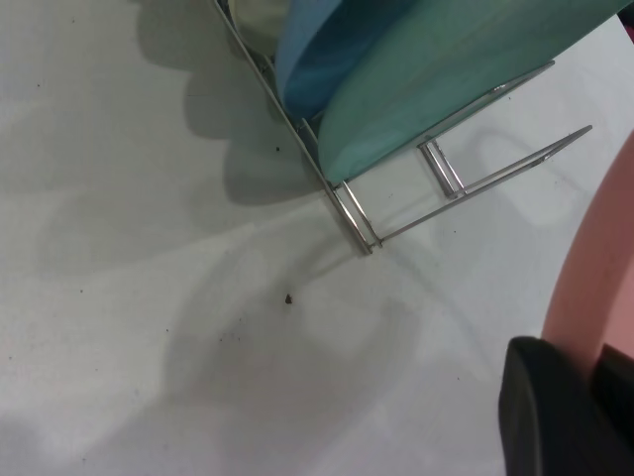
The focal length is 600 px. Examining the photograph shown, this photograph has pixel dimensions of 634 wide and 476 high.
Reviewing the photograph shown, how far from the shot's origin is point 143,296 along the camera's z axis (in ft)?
0.822

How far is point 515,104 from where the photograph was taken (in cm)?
44.6

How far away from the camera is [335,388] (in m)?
0.290

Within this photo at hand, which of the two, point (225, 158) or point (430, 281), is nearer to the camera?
point (225, 158)

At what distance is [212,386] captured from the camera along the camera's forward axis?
256mm

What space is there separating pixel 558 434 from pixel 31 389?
190 mm

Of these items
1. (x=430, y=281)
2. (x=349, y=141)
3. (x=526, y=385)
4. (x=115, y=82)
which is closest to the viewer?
(x=526, y=385)

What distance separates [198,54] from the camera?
0.303 metres

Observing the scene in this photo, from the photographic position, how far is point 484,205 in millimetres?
394

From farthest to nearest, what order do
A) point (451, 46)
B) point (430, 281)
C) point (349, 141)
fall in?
point (430, 281) → point (349, 141) → point (451, 46)

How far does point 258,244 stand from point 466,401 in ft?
0.484

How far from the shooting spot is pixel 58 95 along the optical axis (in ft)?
0.842

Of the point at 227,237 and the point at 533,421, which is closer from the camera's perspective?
the point at 533,421

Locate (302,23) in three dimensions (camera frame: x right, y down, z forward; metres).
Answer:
(-0.008, -0.080, 0.220)

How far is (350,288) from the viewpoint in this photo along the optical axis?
312 millimetres

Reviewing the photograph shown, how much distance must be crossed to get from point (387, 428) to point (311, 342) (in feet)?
0.193

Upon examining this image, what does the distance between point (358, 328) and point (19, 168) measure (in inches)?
6.65

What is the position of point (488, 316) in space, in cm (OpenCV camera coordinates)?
(9.9, 4.3, 36.7)

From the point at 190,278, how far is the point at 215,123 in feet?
0.263

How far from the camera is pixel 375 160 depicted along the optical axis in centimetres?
29.0

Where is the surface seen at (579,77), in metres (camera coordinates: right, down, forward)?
(0.213, -0.140, 0.512)

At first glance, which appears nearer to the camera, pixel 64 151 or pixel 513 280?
pixel 64 151

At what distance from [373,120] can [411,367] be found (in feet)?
0.497
